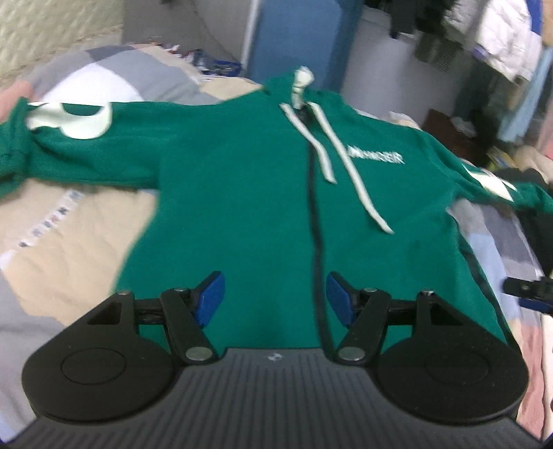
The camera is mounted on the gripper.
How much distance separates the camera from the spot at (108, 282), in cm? The spot at (108, 282) sits about 25.2 centimeters away.
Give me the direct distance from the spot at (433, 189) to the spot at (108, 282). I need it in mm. About 557 millimeters, straight-line.
